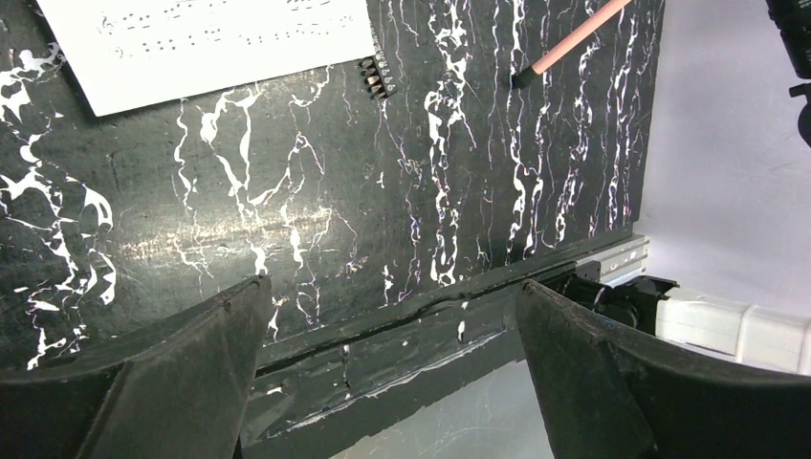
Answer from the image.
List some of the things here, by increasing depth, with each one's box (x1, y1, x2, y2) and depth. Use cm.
1. white spiral notebook: [38, 0, 374, 117]; 22.5 cm
2. orange stick: [514, 0, 632, 88]; 47.7 cm

